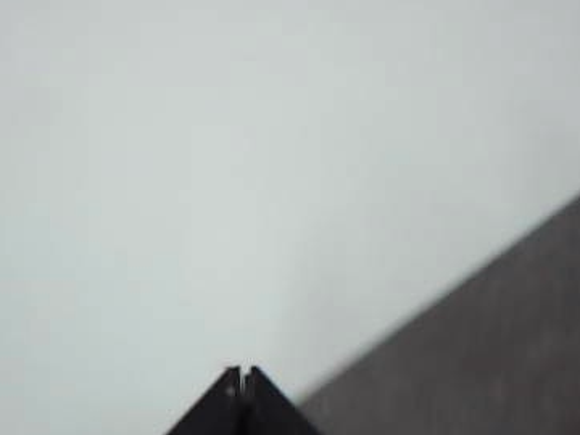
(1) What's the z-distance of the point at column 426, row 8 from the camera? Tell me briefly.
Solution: About 92.9cm.
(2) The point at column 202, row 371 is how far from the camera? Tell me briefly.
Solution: Estimated at 81.8cm.
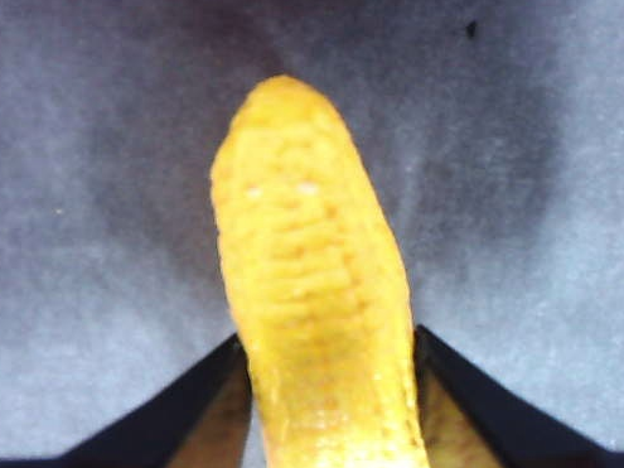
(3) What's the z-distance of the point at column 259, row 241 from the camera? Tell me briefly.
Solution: About 10.9cm.
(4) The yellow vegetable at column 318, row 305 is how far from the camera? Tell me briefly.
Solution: Estimated at 10.9cm.
